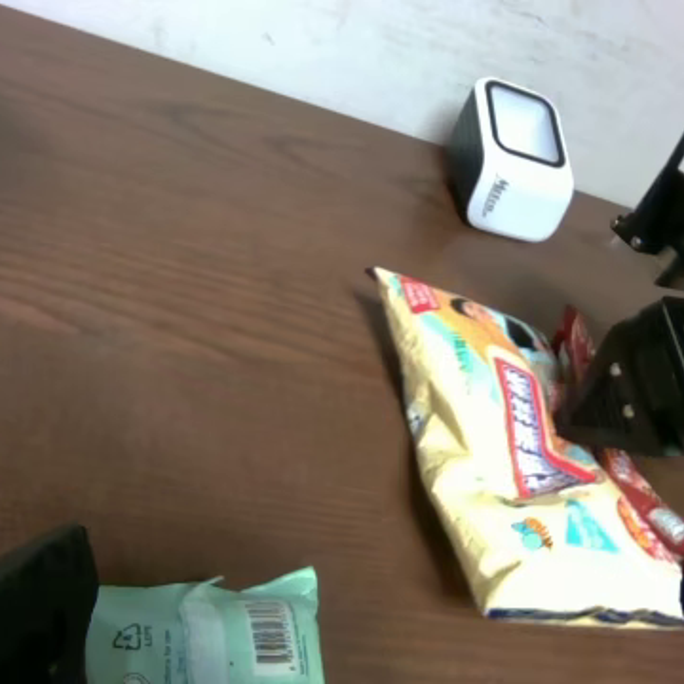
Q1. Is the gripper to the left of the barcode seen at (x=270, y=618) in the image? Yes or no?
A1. no

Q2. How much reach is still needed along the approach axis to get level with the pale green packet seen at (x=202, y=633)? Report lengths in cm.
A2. 6.1 cm ahead.

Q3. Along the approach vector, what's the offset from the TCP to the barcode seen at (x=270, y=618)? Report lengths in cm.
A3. 7.4 cm from the fingertips.

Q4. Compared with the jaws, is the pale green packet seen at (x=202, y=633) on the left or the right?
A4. Left, as far as I can tell.

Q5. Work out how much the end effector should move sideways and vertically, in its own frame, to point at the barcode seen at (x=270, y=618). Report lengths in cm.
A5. Shift 3.8 cm to the left and 10.2 cm down.

